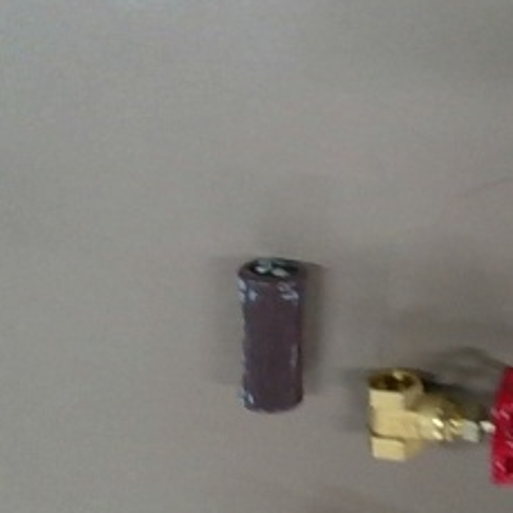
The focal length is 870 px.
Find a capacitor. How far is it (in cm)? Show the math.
Location: (269, 283)
Opposite edges: (272, 258), (272, 411)
Apparent span = 411 - 258 = 153 px
True span ≈ 6.6 cm
Depth = focal length * true span / apparent span = 870 * 6.6 / 153 = 37.5 cm
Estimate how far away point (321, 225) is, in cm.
37.5
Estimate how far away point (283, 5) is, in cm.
34.3
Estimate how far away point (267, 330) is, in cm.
36.3
